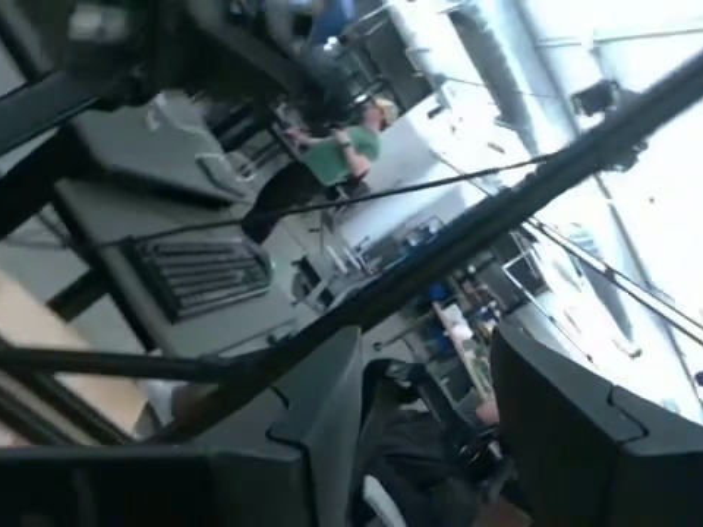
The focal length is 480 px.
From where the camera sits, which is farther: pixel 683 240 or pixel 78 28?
pixel 683 240

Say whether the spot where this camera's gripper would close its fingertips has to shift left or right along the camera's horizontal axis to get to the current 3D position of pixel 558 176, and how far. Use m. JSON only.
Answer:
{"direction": "right", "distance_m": 0.192}

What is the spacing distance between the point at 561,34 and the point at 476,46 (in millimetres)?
798

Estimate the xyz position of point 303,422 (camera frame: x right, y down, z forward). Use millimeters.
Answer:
(-6, 21, 64)

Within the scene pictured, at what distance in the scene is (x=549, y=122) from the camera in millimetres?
4100

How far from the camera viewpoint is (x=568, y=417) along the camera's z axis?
0.067 m

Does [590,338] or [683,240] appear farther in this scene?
[590,338]

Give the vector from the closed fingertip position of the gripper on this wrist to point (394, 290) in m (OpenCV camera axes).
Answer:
(0.029, 0.009, 0.395)

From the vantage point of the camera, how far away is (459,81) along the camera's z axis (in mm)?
4485

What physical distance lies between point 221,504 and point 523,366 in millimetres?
62

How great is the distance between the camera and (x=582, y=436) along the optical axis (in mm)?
64

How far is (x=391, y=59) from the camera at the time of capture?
456.9 cm

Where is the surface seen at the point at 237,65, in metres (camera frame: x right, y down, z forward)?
(-0.062, -0.110, 0.267)

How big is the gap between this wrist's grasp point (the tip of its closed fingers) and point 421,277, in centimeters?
39.2

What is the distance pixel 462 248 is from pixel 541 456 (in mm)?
416

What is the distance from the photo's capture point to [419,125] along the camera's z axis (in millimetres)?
4671

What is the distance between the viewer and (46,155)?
2.471 ft

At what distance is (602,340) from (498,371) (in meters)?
5.304

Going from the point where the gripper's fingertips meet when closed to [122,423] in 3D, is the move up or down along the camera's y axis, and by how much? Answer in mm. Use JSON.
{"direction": "down", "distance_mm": 191}

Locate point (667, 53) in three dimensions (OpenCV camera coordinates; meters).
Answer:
(1.997, -1.332, 2.842)

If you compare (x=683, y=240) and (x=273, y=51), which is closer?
(x=273, y=51)

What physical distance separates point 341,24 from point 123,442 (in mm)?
1153

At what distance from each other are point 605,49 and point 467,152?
1.541 meters

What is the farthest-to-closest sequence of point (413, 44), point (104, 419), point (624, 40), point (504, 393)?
point (413, 44)
point (624, 40)
point (104, 419)
point (504, 393)

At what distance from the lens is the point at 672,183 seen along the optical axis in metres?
3.507

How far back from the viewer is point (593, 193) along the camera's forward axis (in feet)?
14.278

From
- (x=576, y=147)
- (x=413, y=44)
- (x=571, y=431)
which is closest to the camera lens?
(x=571, y=431)
